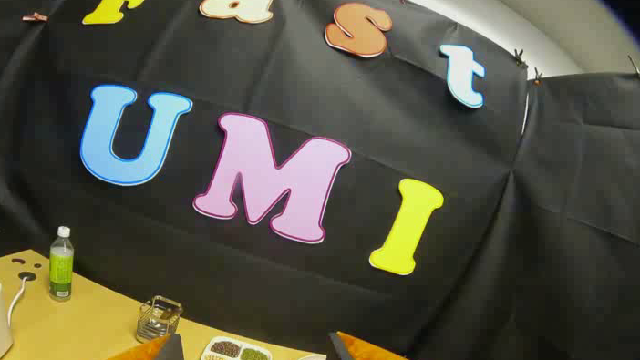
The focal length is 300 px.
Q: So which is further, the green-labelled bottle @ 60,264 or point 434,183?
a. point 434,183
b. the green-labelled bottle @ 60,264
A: a. point 434,183
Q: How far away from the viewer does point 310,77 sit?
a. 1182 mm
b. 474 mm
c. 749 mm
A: c. 749 mm
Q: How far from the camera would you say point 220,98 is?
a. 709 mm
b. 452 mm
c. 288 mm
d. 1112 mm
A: a. 709 mm
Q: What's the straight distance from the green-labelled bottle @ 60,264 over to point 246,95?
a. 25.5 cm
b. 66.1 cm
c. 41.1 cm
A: b. 66.1 cm
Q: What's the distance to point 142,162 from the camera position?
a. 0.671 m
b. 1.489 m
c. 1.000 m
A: a. 0.671 m
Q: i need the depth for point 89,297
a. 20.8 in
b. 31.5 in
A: a. 20.8 in
